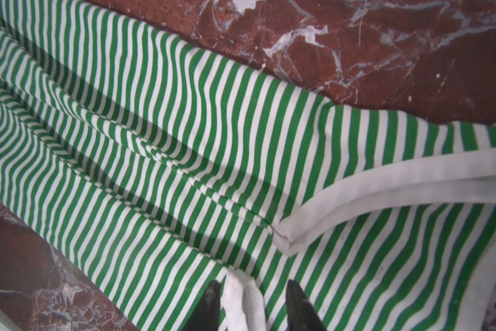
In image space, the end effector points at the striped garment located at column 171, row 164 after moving up.
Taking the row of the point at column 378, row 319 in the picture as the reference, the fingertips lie above it.
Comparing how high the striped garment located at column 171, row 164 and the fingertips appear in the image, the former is higher.
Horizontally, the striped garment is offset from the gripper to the left.
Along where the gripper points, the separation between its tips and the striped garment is 0.076 metres.
